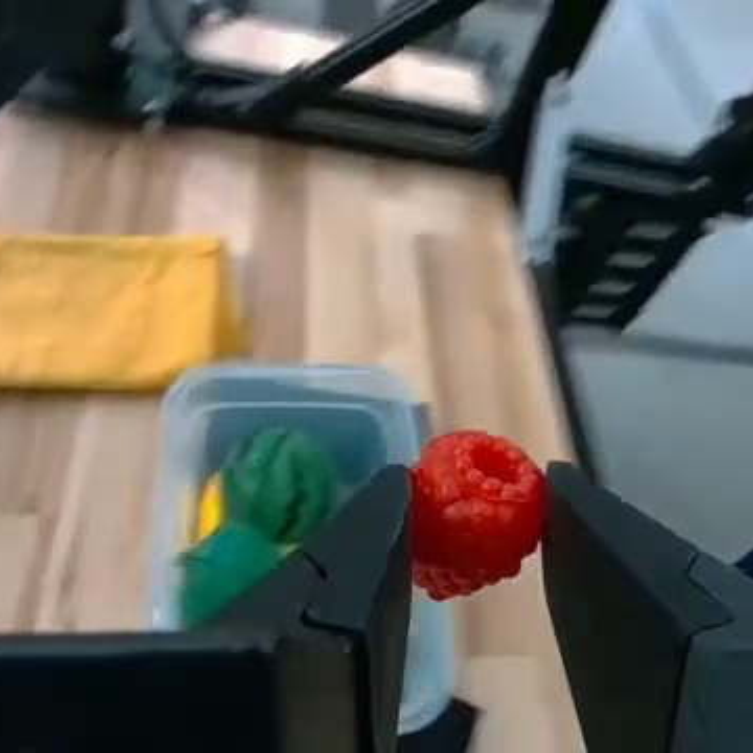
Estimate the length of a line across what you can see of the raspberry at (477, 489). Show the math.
Real size: about 2.4 cm
Opposite edges: (477, 431), (477, 590)
Apparent size = 590 - 431 = 159 px
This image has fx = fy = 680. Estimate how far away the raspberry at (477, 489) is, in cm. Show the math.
Depth = focal length * real size / apparent size = 680 * 2.4 / 159 = 10.3 cm
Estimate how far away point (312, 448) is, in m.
0.35
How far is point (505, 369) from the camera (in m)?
0.51
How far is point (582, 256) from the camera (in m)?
0.73
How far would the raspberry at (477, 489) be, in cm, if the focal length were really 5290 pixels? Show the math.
Depth = focal length * real size / apparent size = 5290 * 2.4 / 159 = 79.8 cm
